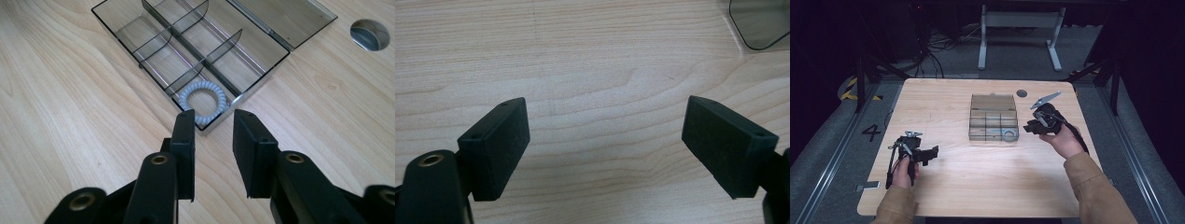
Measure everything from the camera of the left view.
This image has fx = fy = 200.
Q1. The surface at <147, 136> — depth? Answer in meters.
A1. 0.223

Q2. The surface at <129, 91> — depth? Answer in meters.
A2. 0.240

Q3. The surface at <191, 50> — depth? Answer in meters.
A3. 0.256

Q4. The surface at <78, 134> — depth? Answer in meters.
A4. 0.223

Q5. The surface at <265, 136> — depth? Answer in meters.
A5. 0.077

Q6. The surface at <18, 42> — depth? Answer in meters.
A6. 0.260

